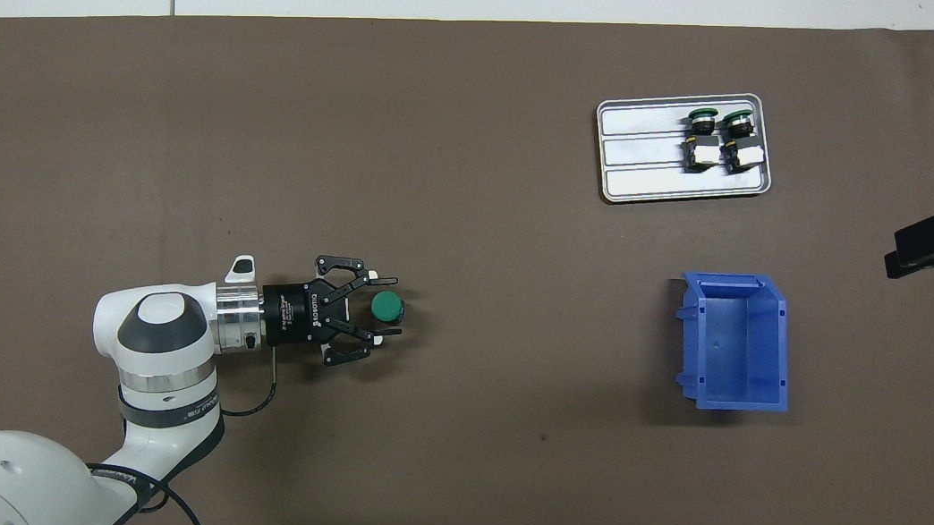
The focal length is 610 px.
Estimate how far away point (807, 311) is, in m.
0.849
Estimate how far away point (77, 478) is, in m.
0.461
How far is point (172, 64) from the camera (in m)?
0.879
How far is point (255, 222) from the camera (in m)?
0.859
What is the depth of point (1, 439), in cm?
43.8
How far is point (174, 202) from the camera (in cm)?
85.7
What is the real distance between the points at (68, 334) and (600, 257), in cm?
74.4
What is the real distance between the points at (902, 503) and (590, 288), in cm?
50.9
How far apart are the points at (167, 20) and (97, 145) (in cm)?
20.7
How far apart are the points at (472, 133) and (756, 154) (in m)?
0.392
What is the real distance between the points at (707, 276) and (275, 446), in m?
0.626
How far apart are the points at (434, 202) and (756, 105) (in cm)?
48.0
